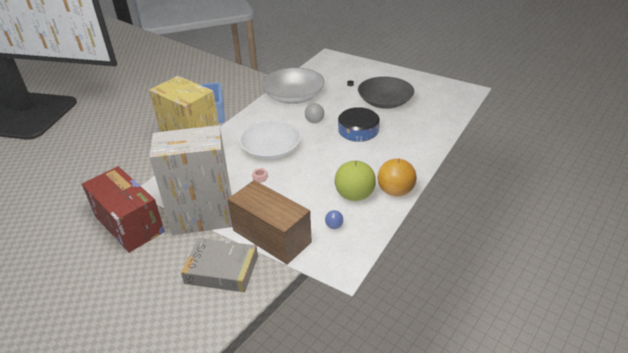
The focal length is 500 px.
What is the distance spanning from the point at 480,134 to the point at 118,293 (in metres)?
1.718

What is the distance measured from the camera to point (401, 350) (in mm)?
1324

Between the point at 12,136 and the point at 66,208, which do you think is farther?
the point at 12,136

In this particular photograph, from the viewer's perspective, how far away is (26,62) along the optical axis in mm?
1327

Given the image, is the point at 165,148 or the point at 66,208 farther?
the point at 66,208

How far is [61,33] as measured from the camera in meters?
0.952

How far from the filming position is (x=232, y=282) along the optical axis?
28.01 inches

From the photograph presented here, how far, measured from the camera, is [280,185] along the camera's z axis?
903 mm

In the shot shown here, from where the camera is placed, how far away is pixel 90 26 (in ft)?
3.048

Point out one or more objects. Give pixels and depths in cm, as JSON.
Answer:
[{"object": "box", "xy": [124, 208], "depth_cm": 75.8}, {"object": "can", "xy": [358, 124], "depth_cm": 99.0}, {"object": "block", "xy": [270, 220], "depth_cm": 73.1}, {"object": "bowl", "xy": [293, 85], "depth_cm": 118.2}]

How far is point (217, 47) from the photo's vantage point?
110.79 inches

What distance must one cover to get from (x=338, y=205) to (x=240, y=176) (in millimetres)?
199

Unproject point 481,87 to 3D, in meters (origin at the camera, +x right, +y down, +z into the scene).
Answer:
(0.389, -0.208, 1.163)

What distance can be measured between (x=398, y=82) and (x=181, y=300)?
0.694 m

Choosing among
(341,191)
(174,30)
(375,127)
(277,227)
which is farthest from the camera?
(174,30)

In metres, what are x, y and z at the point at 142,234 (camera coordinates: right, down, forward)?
(-0.271, 0.091, 0.789)

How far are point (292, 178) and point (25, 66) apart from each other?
2.837ft

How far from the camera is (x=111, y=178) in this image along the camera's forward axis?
81.5cm
